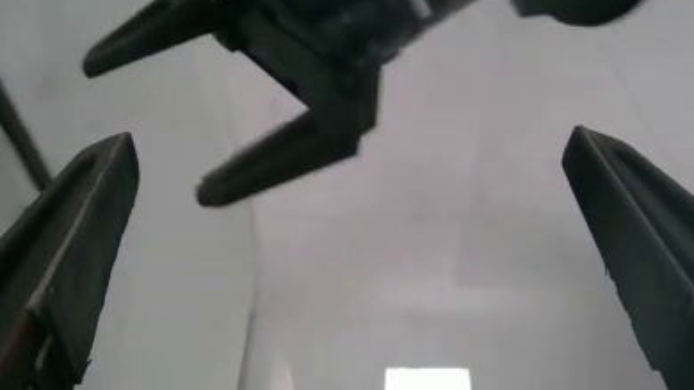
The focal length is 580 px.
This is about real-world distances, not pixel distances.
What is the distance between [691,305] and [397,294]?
0.85 metres

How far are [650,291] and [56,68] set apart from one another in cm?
33.3

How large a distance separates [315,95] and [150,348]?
0.32 m

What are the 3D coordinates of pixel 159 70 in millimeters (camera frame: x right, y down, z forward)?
(-162, -108, 493)

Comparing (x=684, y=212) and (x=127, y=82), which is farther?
(x=127, y=82)

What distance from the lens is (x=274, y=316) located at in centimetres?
90.3

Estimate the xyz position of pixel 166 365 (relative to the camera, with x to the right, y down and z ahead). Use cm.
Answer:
(-16.5, 15.6, 52.9)

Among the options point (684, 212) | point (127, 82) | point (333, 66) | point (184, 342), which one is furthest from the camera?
point (184, 342)

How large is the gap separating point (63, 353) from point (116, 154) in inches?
1.70

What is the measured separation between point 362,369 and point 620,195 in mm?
785

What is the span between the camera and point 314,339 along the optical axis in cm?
88.0

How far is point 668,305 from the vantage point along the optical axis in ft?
0.30

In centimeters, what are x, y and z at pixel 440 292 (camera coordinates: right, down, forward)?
(14.5, 15.2, 92.9)

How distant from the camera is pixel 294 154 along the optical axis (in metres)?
0.25

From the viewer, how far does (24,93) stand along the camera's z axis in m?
0.30

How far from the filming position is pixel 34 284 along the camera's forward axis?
8.2cm

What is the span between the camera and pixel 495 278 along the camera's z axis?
0.95m

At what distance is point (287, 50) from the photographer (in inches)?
10.44

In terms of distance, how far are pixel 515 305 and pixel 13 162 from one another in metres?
0.78

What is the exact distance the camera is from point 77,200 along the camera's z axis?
3.90 inches

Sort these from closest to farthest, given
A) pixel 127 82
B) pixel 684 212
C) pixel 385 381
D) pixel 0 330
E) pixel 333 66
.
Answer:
pixel 0 330, pixel 684 212, pixel 333 66, pixel 127 82, pixel 385 381

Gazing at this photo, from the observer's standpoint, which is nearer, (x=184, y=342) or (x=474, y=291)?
(x=184, y=342)

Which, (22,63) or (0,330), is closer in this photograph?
(0,330)
